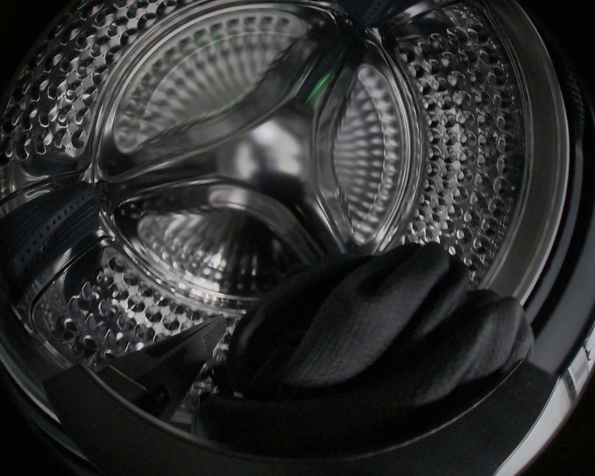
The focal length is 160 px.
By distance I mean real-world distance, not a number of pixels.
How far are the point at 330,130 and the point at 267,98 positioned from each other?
77 mm

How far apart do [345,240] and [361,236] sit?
0.042 meters

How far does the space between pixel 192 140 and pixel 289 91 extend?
0.372 feet

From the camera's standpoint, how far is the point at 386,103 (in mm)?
182

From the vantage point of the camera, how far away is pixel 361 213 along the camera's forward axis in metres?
0.254

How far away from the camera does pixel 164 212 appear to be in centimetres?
16.5

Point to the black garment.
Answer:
[372,322]

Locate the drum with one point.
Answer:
(471, 123)

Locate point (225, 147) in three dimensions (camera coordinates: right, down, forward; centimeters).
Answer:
(-7.5, -9.5, 14.6)

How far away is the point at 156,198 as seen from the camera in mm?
155

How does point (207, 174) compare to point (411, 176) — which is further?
point (411, 176)

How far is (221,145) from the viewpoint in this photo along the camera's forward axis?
0.143m

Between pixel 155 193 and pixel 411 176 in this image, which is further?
pixel 411 176

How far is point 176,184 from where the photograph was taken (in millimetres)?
153

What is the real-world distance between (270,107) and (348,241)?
0.695ft

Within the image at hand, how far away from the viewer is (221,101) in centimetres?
12.6

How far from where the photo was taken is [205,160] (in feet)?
0.487

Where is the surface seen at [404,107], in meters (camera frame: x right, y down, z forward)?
(0.170, -0.207, 0.180)

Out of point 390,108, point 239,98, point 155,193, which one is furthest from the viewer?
point 390,108
